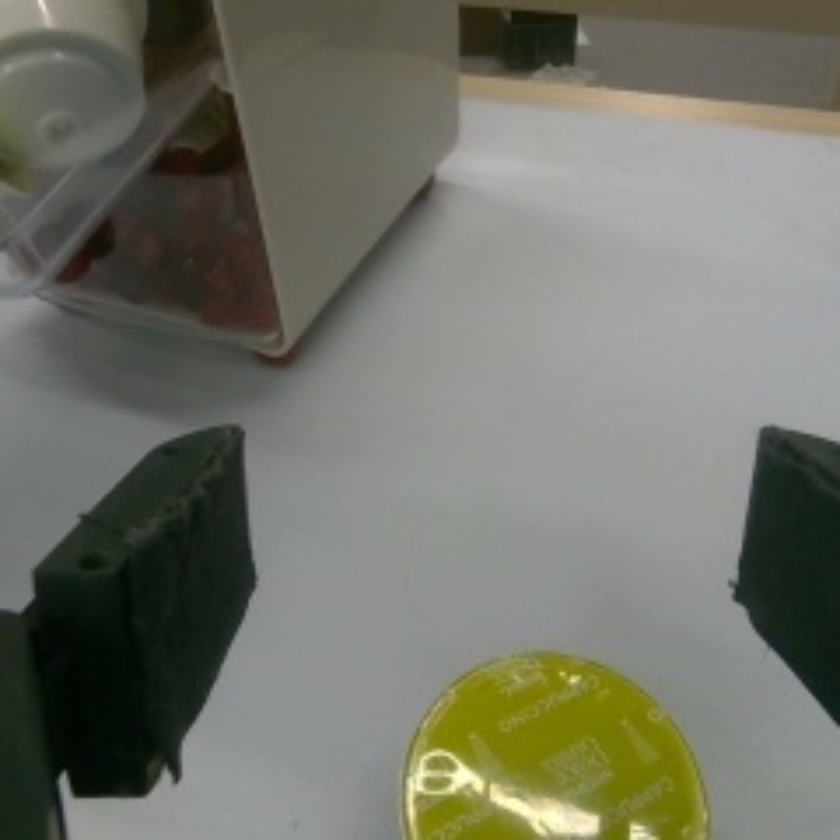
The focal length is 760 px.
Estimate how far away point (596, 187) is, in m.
0.348
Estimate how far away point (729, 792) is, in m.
0.168
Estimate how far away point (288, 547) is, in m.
0.216
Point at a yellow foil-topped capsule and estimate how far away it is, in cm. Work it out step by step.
Position in the image: (558, 754)
Edge pixels: (411, 745), (687, 745)
Span in the image = 687 - 411 = 276 px
Physical span ≈ 5.0 cm
Depth = focal length × physical span / span in the image = 760 × 5.0 / 276 = 13.8 cm
